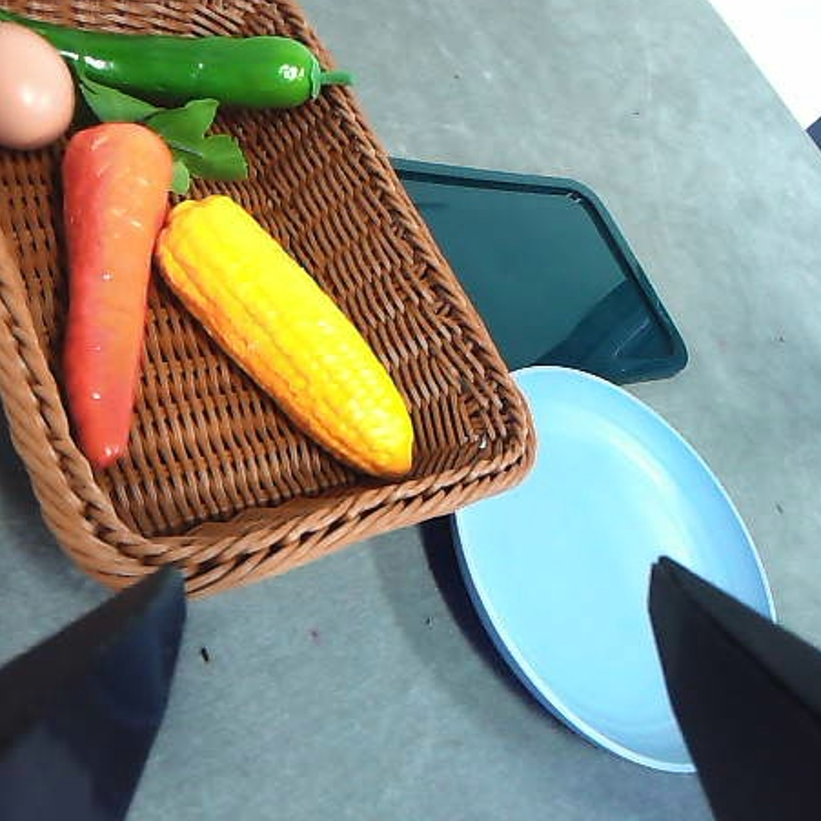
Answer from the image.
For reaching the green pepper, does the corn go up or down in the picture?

Up

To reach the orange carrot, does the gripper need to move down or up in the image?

Up

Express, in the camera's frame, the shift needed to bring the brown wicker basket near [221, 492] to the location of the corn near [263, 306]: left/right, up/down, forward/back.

15 mm to the right, 71 mm up, 5 mm forward

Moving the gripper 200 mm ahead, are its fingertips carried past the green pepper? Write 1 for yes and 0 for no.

0

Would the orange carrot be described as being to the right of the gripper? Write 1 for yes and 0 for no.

0

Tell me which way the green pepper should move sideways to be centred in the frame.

Right

